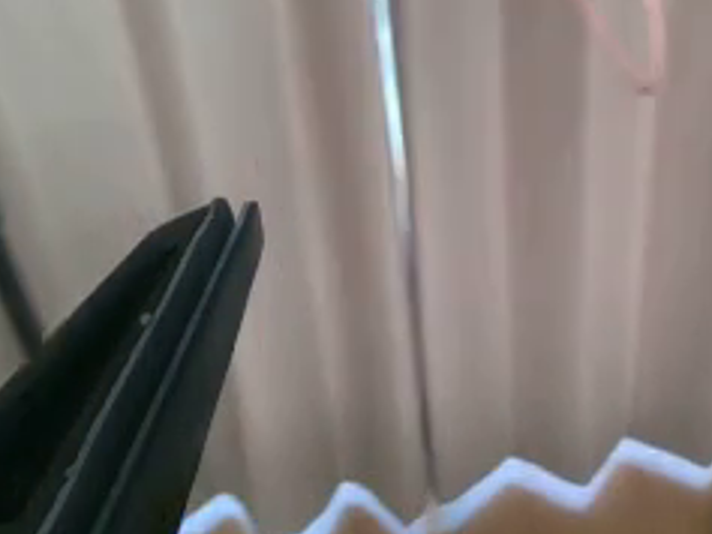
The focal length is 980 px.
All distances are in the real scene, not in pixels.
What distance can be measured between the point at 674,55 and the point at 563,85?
0.134 metres

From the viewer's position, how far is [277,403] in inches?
51.91

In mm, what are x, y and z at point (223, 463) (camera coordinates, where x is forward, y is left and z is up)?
(1418, 173, -271)

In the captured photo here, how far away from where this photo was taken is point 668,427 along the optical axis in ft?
4.663

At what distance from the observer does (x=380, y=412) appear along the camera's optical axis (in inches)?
51.92

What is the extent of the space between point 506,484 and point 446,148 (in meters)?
0.649

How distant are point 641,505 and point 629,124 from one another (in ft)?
2.123

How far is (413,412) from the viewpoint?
1.297 meters

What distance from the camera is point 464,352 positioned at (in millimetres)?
1269

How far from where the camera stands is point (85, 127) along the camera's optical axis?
1082 mm

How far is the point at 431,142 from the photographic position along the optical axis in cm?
104.3

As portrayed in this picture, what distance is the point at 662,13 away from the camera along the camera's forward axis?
3.263 feet

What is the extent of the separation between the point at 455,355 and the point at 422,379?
5.2 centimetres

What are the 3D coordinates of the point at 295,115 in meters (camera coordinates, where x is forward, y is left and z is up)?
(1.078, 0.057, 0.162)

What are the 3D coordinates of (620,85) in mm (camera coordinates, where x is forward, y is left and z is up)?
(1030, -286, 197)

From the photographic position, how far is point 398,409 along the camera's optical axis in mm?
1287
